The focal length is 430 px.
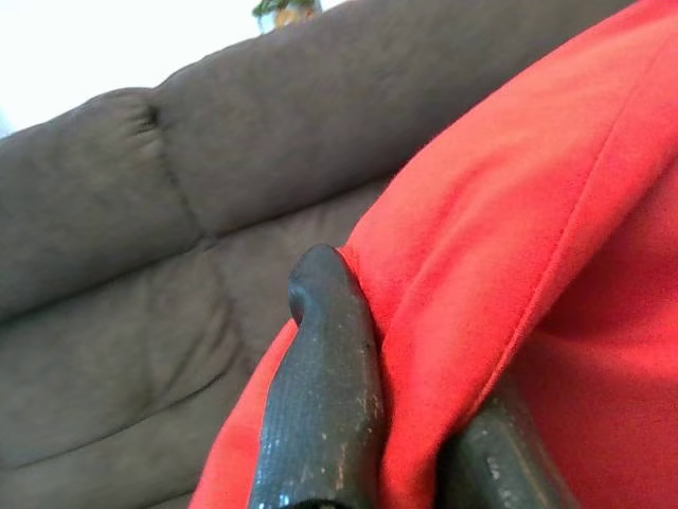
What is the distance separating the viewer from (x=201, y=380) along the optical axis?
1.878 ft

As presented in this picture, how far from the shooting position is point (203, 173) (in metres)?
0.508

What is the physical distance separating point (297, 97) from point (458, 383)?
457mm

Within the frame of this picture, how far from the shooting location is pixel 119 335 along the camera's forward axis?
1.845ft

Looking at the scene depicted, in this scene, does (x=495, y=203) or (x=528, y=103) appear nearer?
(x=495, y=203)

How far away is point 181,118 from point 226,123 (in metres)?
0.057

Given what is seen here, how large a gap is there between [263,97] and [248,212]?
140mm

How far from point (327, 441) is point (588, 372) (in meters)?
0.058

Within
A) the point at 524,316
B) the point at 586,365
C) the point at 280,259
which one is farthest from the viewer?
the point at 280,259

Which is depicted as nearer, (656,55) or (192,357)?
(656,55)

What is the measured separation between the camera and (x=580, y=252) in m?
0.060

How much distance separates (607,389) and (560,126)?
1.98 inches

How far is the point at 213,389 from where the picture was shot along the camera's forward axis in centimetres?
57.5

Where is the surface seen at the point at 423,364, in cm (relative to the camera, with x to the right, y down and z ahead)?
(1.1, 1.5, 5.8)

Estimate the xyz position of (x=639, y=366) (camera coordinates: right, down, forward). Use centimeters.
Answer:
(5.5, 2.1, 7.9)

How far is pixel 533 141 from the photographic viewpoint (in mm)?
72

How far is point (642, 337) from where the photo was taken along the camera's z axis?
7.9 cm

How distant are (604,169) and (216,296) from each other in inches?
21.56

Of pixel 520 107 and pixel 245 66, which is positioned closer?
pixel 520 107

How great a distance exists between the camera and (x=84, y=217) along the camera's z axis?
0.511m

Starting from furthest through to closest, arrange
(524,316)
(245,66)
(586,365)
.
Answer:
(245,66) → (586,365) → (524,316)

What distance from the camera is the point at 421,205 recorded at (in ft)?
0.253

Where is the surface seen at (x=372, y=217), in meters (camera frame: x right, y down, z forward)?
(0.006, -0.007, 0.090)
